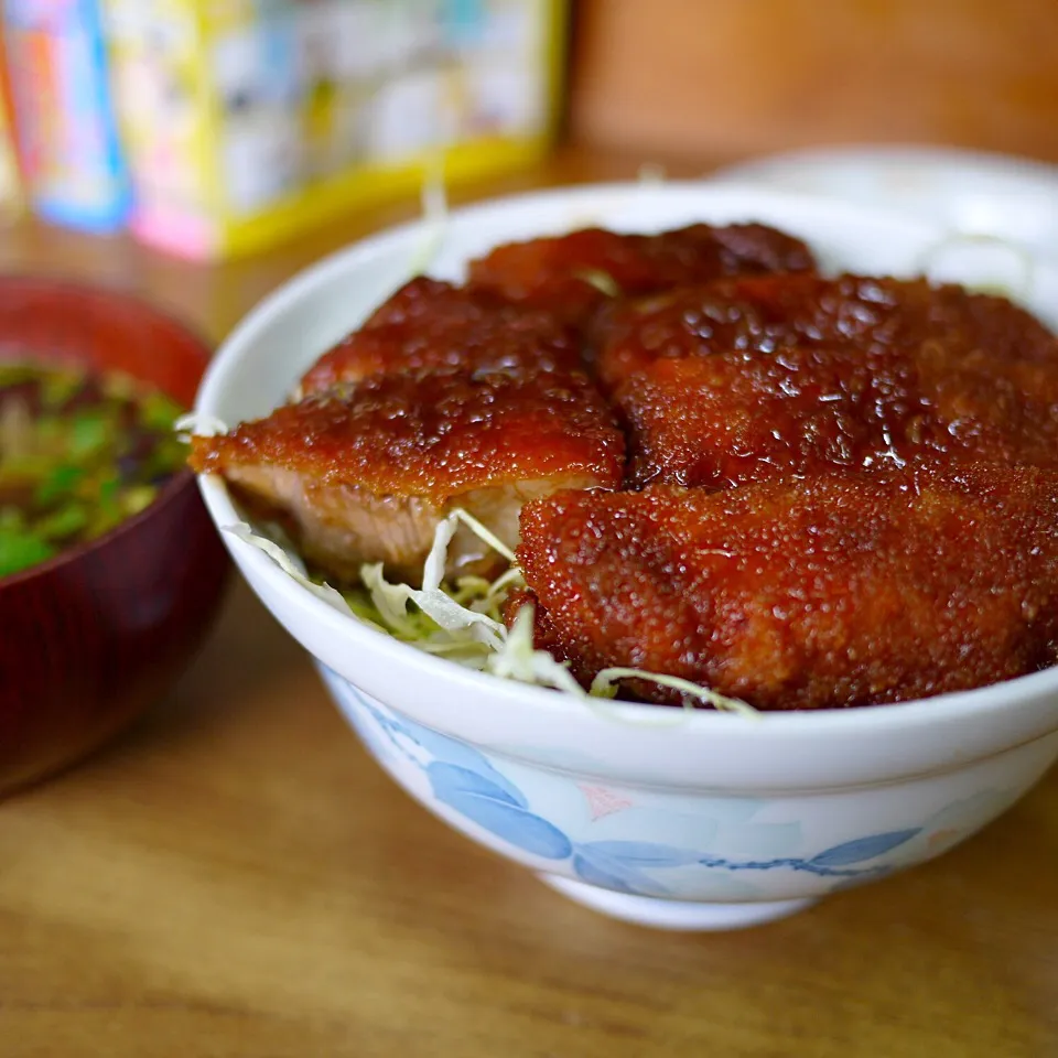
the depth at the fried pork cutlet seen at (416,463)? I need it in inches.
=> Approximately 10.7 in
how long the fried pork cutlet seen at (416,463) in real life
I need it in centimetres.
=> Approximately 6.7 cm
